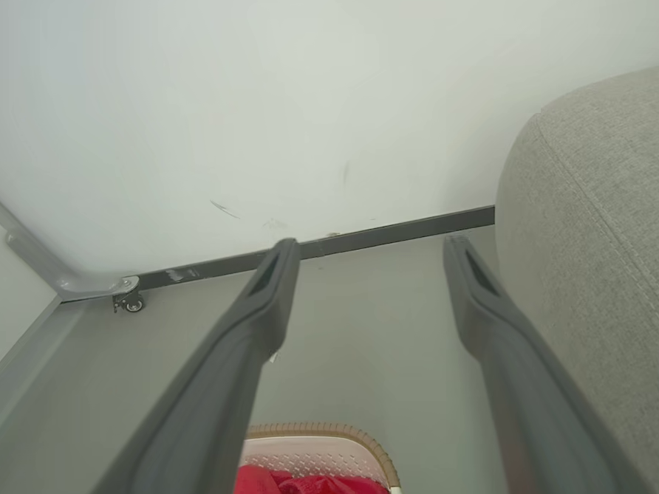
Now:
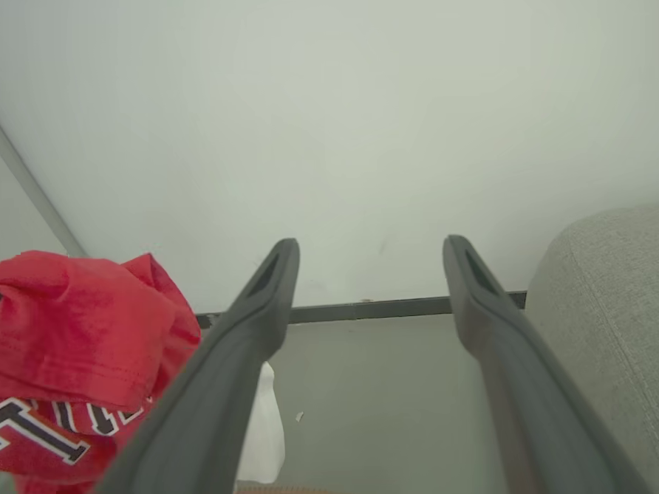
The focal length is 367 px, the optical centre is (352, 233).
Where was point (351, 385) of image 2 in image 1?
[326, 321]
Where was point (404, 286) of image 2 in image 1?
[371, 214]
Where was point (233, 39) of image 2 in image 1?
out of view
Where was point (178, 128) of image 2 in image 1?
[88, 57]
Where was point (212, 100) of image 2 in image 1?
[120, 15]
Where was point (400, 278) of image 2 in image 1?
[366, 206]
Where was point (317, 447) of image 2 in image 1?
[297, 385]
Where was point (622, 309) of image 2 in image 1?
[605, 178]
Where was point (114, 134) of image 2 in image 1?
[15, 74]
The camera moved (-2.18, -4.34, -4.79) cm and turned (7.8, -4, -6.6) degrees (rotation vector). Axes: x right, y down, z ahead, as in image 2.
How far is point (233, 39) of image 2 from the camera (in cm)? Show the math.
Same point in image 1: out of view, so can't triangulate
Depth ≈ 54.6 cm
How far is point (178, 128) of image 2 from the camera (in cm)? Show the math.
Same point in image 1: (88, 57)
Lens distortion: too large to triangulate
Depth ≈ 64.3 cm
